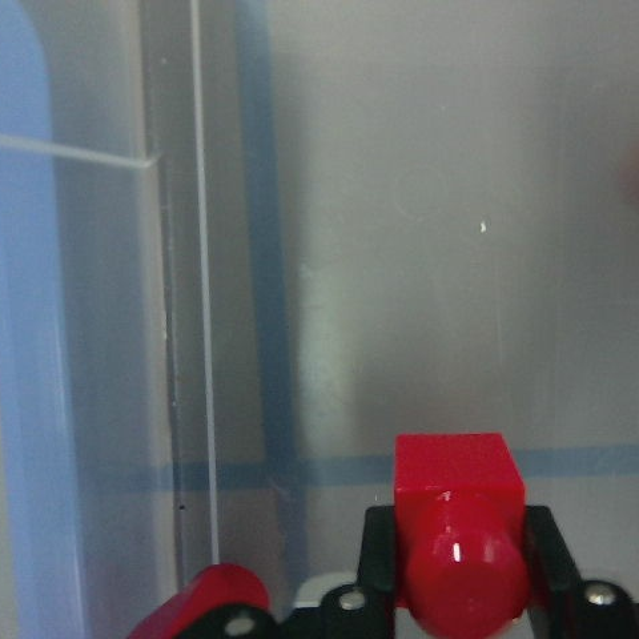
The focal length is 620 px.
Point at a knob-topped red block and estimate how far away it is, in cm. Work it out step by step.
Location: (457, 482)
Edges: (398, 539), (522, 532)
Span in the image = sqrt((522 - 398)**2 + (539 - 532)**2) = 124 px
Real span ~ 2.9 cm
Distance from the camera = focal length * real span / span in the image = 620 * 2.9 / 124 = 14.5 cm
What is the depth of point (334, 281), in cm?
19.1
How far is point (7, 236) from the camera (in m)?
0.17
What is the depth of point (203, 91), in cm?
18.3
